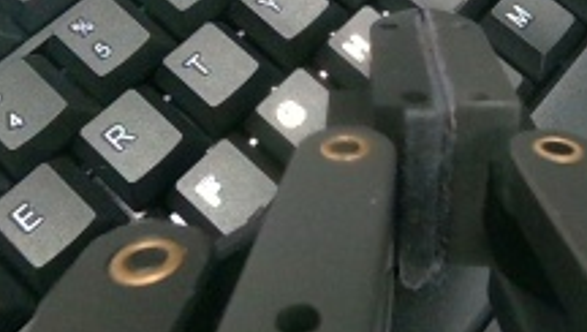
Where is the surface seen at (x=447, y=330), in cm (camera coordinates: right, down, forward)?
(2.6, 2.7, 9.8)

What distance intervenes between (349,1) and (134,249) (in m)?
0.071

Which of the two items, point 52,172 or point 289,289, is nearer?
point 289,289

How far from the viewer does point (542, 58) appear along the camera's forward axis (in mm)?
110

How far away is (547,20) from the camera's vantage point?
11.2 cm

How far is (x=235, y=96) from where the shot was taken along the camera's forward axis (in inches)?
4.30

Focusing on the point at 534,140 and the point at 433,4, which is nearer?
the point at 534,140

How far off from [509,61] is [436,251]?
0.052m

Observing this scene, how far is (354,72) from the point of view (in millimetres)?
110

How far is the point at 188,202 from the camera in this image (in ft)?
0.341

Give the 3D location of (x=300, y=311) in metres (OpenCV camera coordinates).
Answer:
(0.001, 0.012, 0.052)

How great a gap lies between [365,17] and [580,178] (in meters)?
0.062

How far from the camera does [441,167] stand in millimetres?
75

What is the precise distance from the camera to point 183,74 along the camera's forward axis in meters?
0.110

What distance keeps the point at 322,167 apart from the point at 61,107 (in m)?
0.060

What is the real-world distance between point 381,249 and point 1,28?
0.092m

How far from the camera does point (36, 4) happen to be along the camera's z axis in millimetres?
116

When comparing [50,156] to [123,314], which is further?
[50,156]

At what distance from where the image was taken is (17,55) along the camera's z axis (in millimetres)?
115

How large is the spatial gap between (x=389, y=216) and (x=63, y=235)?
6.2 cm

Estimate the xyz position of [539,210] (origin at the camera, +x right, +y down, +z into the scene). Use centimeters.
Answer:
(2.6, 0.5, 5.9)
